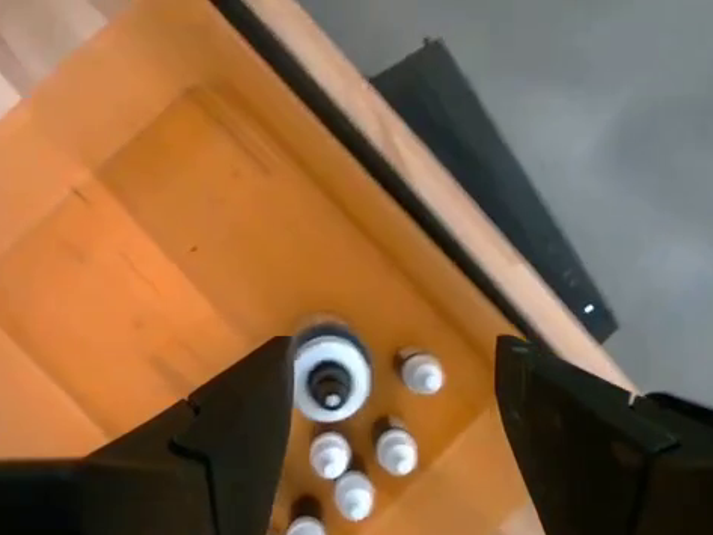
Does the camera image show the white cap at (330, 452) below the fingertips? Yes.
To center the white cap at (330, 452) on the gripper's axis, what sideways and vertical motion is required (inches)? It's 0.8 inches left and 3.9 inches down in the gripper's frame.
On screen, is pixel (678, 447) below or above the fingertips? In the shot, pixel (678, 447) is below the fingertips.
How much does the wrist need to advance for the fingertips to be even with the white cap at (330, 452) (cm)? It's 8.1 centimeters.
